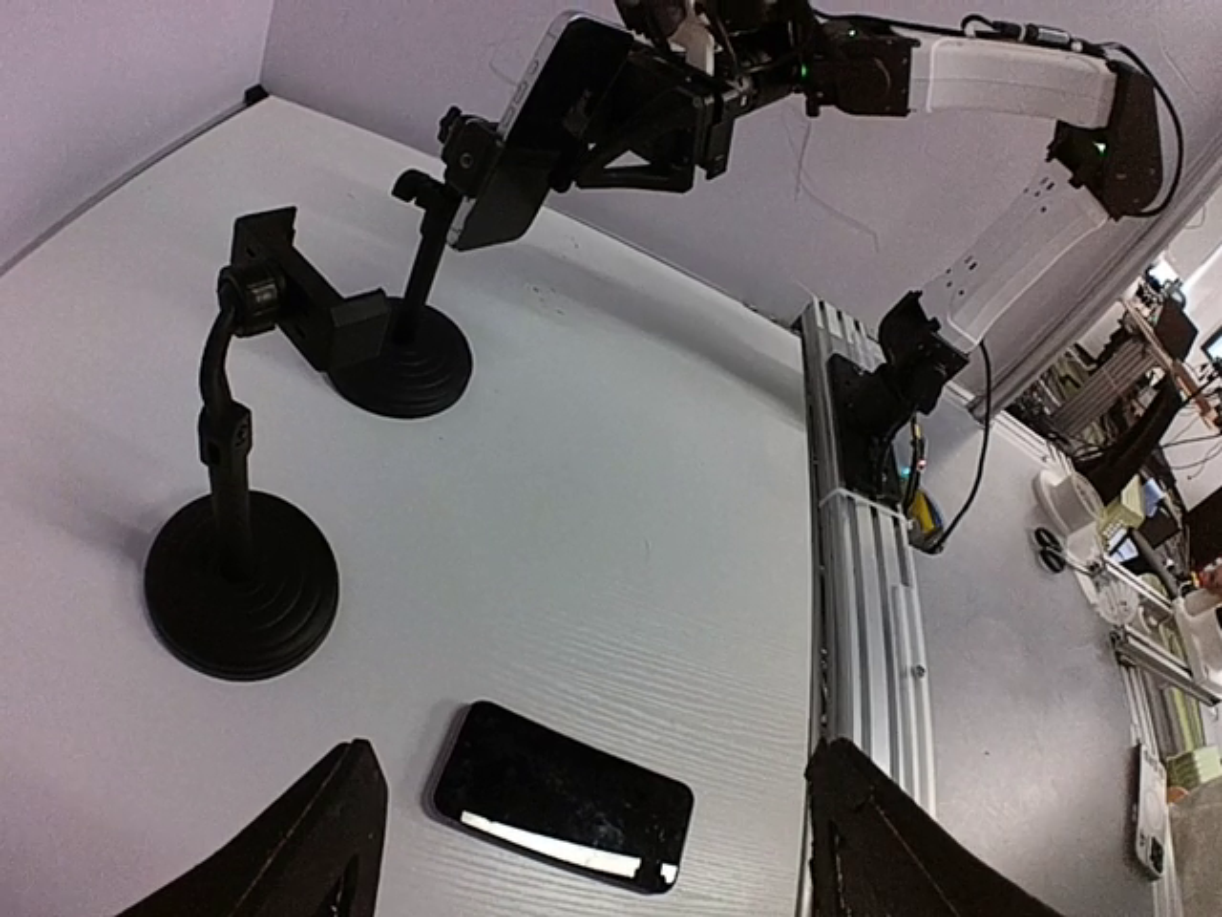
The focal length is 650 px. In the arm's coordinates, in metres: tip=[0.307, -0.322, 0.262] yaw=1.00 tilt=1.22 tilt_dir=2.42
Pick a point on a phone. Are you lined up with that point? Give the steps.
Phone: at (520, 784)
Where the gripper would land if it went straight down: (398, 876)
Gap right in the image ~ 0.058 m
Gap up in the image ~ 0.058 m
Image right, in the arm's axes = (cos(yaw), sin(yaw)) = (cos(1.00), sin(1.00)) = (0.540, 0.841)
Image up, in the arm's axes = (-sin(yaw), cos(yaw)) = (-0.841, 0.540)
Move = gap right * image right + gap up * image up = 0.058 * (0.540, 0.841) + 0.058 * (-0.841, 0.540) = (-0.017, 0.080) m
Goal = tip + move = (0.307, -0.322) + (-0.017, 0.080) = (0.290, -0.242) m
Length of the move = sqrt((-0.017)**2 + 0.080**2) = 0.082 m
Lined up (within 0.02 m)? 0.082 >= 0.02, so no
